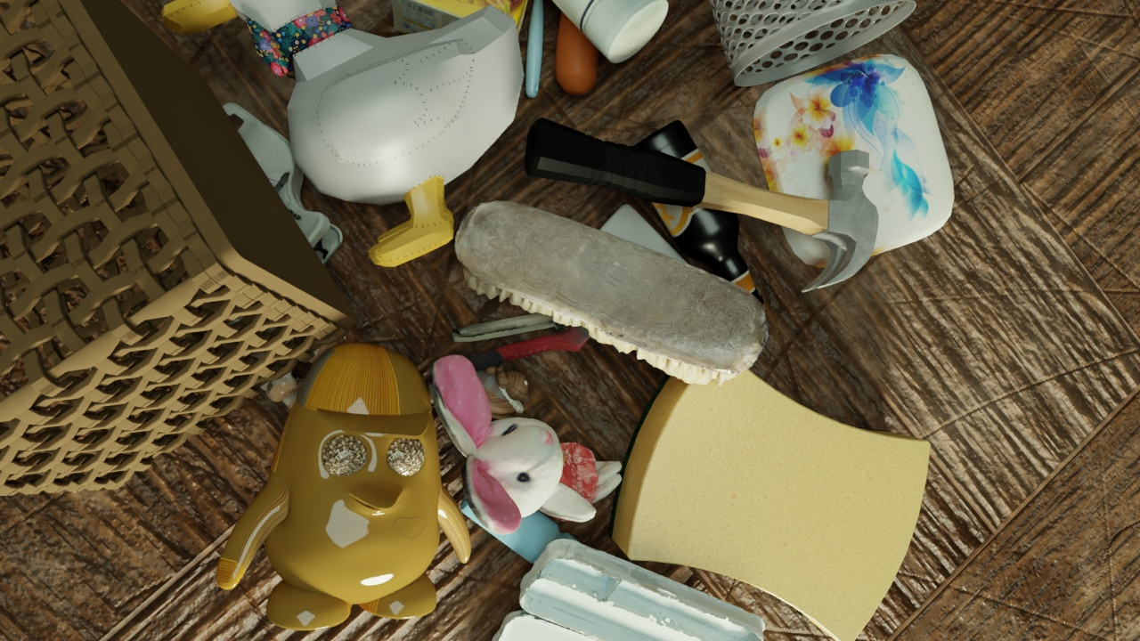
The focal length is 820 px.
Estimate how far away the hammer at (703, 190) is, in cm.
68.5
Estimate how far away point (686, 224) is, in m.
0.706
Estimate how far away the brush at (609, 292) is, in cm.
68.0
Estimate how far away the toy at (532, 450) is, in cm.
66.6
